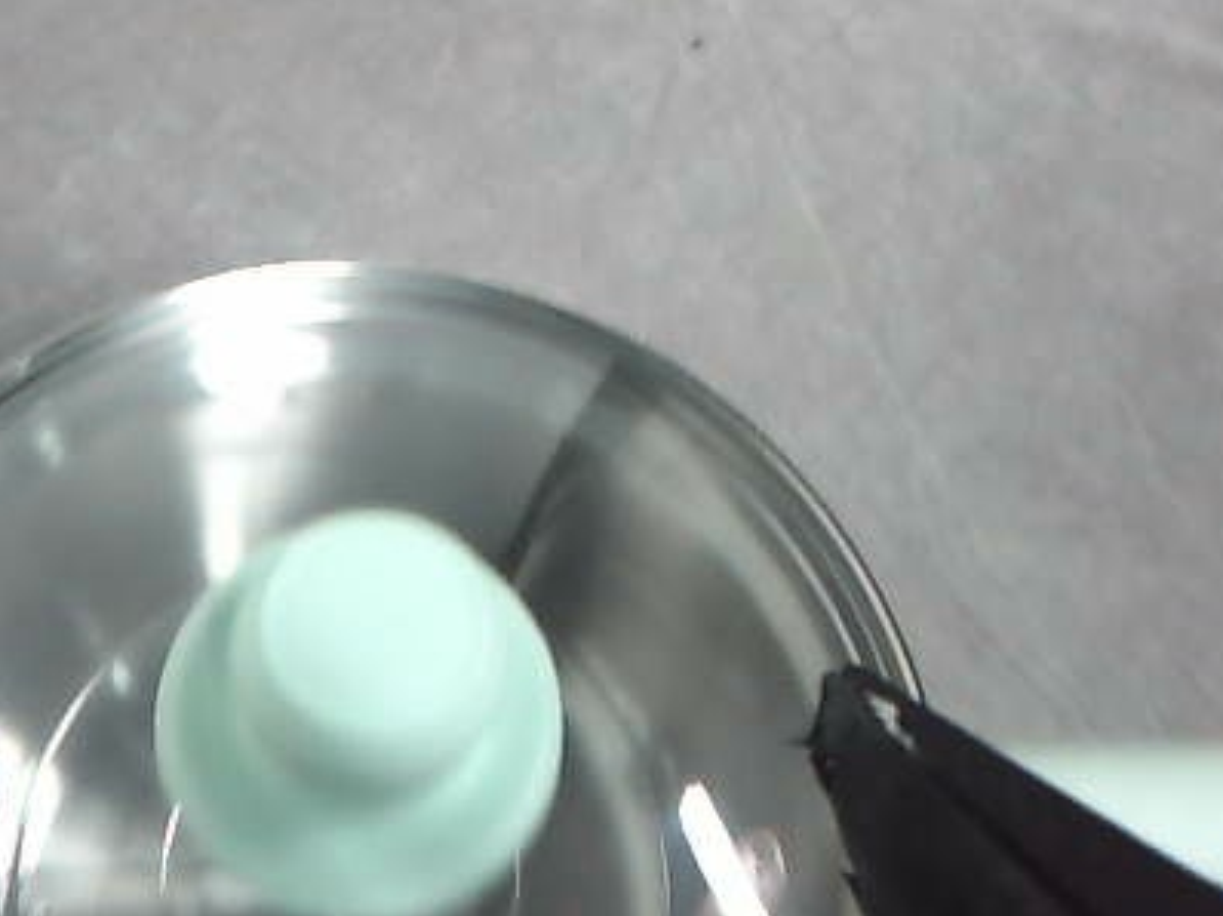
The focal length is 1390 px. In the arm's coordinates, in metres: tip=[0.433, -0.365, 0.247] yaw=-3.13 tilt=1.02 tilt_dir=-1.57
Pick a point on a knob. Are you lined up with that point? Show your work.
Knob: pixel (357, 702)
Where the gripper would land if it went straight down: (409, 884)
Gap right in the image ~ -0.006 m
Gap up in the image ~ 0.013 m
Image right, in the arm's axes = (cos(yaw), sin(yaw)) = (cos(-3.13), sin(-3.13)) = (-1.000, -0.012)
Image up, in the arm's axes = (-sin(yaw), cos(yaw)) = (0.012, -1.000)
Move = gap right * image right + gap up * image up = -0.006 * (-1.000, -0.012) + 0.013 * (0.012, -1.000) = (0.006, -0.013) m
New position = tip + move = (0.433, -0.365) + (0.006, -0.013) = (0.439, -0.378) m
Length of the move = sqrt(0.006**2 + (-0.013)**2) = 0.014 m
Lined up (within 0.02 m)? 0.014 < 0.02, so yes
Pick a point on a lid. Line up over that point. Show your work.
Lid: pixel (78, 536)
Where the gripper would land if it went straight down: (409, 884)
Gap right in the image ~ -0.050 m
Gap up in the image ~ 0.062 m
Image right, in the arm's axes = (cos(yaw), sin(yaw)) = (cos(-3.13), sin(-3.13)) = (-1.000, -0.012)
Image up, in the arm's axes = (-sin(yaw), cos(yaw)) = (0.012, -1.000)
Move = gap right * image right + gap up * image up = -0.050 * (-1.000, -0.012) + 0.062 * (0.012, -1.000) = (0.051, -0.061) m
New position = tip + move = (0.433, -0.365) + (0.051, -0.061) = (0.484, -0.426) m
Length of the move = sqrt(0.051**2 + (-0.061)**2) = 0.080 m
Lined up already (within 0.02 m)? 0.080 >= 0.02, so no
